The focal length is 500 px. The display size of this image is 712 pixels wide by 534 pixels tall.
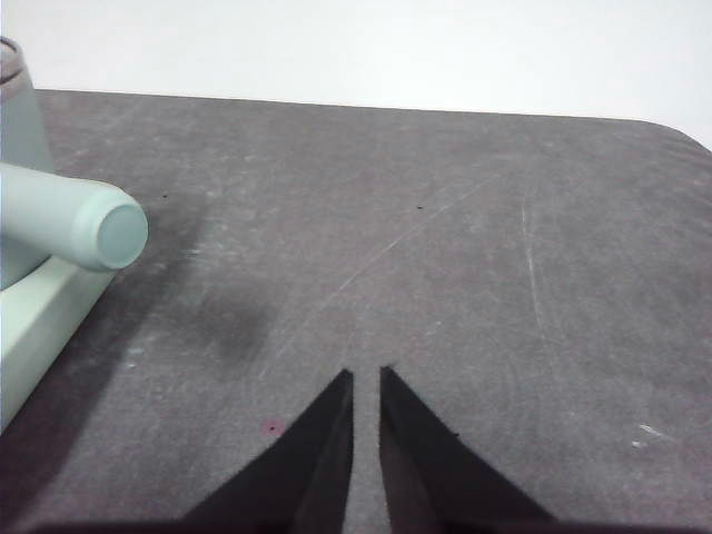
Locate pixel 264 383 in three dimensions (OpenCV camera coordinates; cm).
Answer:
(-5.5, 6.4, 27.2)

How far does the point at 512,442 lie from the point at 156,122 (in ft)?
1.73

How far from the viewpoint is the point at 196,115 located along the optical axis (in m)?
0.62

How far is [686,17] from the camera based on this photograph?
0.62 meters

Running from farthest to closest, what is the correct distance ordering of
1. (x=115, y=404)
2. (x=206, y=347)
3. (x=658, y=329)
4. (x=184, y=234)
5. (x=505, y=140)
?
(x=505, y=140), (x=184, y=234), (x=658, y=329), (x=206, y=347), (x=115, y=404)

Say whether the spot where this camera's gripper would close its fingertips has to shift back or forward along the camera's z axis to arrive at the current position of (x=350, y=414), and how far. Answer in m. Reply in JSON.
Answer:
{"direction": "back", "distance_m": 0.018}

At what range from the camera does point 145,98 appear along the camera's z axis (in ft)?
2.17

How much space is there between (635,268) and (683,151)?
1.072ft

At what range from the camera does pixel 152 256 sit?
363 millimetres

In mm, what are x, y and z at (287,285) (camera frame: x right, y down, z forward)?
(-53, 14, 345)

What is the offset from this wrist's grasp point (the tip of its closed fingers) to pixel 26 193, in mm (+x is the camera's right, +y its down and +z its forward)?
(-128, -57, 66)

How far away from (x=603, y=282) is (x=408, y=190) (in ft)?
0.63

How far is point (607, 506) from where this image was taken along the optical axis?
22.6cm

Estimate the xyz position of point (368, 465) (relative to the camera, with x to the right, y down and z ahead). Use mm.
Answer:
(2, 94, 235)

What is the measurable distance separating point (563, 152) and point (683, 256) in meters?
0.22

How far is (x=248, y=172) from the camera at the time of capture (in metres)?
0.49

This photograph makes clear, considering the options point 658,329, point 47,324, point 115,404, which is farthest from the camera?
point 658,329

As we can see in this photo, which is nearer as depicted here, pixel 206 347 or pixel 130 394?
pixel 130 394

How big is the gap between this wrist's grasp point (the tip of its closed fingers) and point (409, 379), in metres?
0.16

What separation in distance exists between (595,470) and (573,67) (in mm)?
573

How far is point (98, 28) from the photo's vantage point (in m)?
0.64

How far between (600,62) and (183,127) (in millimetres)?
532

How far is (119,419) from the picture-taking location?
0.25 metres

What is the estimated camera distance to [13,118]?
0.23 metres

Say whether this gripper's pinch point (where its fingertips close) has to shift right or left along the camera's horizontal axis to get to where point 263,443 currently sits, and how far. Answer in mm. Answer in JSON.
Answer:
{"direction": "left", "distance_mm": 50}

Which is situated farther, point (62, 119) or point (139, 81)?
point (139, 81)

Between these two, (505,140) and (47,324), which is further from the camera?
(505,140)
